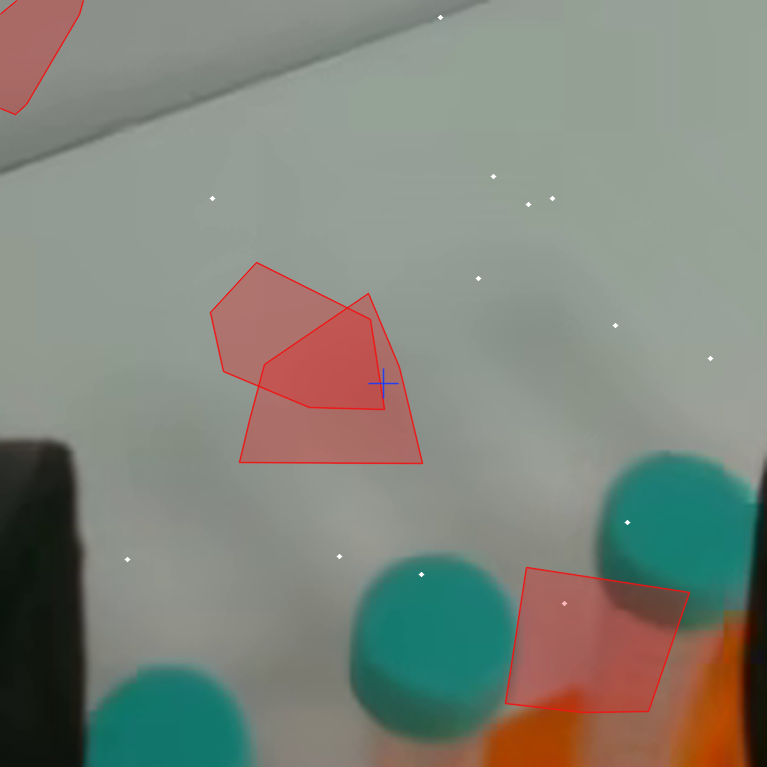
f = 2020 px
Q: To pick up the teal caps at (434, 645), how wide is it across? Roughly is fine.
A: 20 mm.
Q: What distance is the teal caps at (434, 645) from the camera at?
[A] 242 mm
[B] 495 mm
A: [A]
